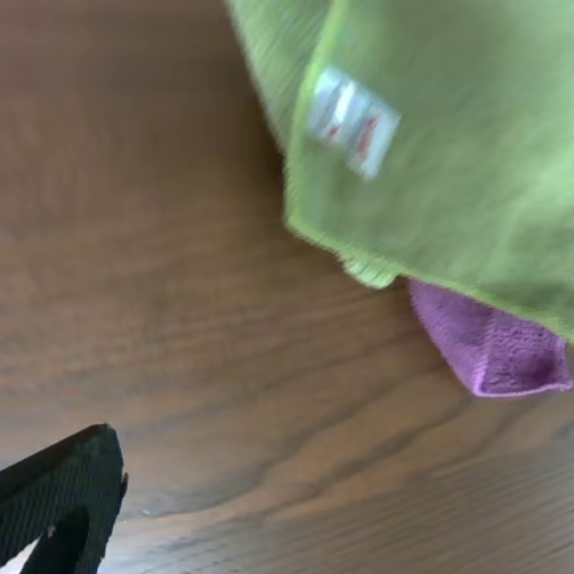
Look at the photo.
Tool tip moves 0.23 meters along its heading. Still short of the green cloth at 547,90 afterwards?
no
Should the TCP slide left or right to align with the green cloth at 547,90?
Should be right.
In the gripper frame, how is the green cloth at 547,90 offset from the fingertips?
The gripper should go 0.060 meters to the right, 0.059 meters up and 0.109 meters forward.
